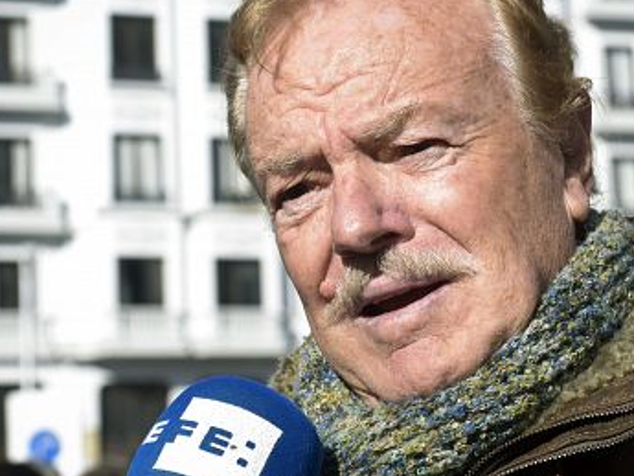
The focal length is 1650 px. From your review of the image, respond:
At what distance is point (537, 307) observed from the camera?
224 centimetres

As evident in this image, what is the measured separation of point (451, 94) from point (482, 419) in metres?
0.48

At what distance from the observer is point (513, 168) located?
90.5 inches

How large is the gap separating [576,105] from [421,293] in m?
0.41

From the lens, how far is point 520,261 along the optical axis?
2252mm

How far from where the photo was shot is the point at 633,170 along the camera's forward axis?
3700 centimetres

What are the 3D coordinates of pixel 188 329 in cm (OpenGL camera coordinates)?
(-258, -185, -3342)

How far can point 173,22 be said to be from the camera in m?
33.8

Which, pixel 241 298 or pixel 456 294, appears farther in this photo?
pixel 241 298

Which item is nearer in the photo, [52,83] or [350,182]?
[350,182]

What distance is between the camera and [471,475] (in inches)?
82.1

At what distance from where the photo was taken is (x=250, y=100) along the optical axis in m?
2.46

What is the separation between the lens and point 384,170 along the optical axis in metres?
2.28

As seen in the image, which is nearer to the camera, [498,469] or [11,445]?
[498,469]

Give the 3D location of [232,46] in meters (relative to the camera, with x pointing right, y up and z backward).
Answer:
(-0.13, 0.29, -2.55)

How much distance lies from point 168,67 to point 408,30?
3160 centimetres

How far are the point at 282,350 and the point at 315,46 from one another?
31.1 metres

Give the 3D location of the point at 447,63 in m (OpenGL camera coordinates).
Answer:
(0.18, 0.24, -2.29)

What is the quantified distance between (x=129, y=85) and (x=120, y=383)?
595 centimetres

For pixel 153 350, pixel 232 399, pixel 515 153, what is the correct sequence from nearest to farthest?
1. pixel 232 399
2. pixel 515 153
3. pixel 153 350

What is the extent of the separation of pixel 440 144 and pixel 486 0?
0.24 metres

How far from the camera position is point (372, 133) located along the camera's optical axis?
226 centimetres

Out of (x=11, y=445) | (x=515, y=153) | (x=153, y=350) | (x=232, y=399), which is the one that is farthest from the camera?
(x=153, y=350)
